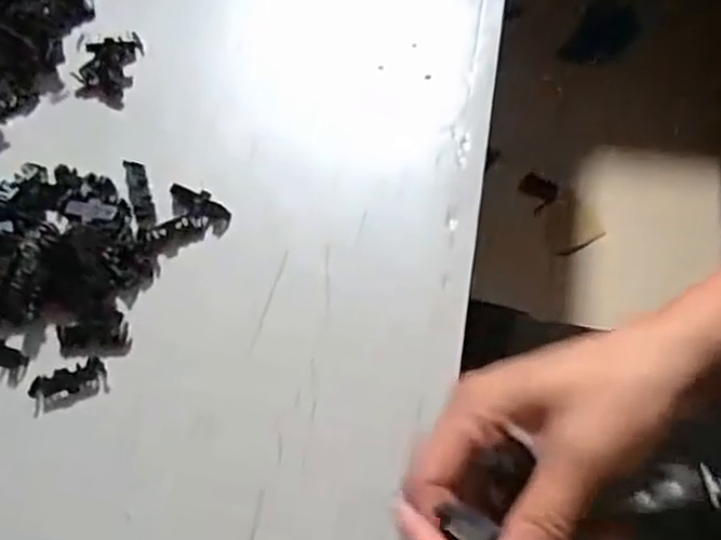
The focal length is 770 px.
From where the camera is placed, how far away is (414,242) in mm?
391

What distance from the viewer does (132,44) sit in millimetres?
453

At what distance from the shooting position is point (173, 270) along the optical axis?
390mm

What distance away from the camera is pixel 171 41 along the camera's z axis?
463 millimetres

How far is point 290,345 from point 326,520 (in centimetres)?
8.5

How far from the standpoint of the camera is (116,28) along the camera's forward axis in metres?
0.46

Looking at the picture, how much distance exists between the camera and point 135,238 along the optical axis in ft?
1.29

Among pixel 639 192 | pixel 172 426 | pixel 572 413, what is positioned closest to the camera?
pixel 572 413

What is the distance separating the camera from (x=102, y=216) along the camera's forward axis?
399 millimetres

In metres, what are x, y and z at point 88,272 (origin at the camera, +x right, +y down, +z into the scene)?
(-0.135, 0.002, 0.385)

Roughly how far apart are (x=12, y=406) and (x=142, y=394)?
62 millimetres

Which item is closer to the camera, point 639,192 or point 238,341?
point 238,341

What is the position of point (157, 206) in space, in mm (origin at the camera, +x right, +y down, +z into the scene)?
(-104, -32, 402)

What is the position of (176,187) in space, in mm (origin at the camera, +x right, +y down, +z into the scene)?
(-95, -42, 406)

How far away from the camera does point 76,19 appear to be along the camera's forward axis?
0.46 meters

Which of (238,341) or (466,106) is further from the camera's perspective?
(466,106)

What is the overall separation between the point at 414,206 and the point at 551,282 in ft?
2.12

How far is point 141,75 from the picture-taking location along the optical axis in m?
0.45

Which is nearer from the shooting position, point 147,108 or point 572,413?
point 572,413

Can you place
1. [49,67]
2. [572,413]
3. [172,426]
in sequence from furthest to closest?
[49,67]
[172,426]
[572,413]

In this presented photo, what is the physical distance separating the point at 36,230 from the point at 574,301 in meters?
0.75

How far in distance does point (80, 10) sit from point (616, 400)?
377 millimetres

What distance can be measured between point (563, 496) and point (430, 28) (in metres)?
0.29
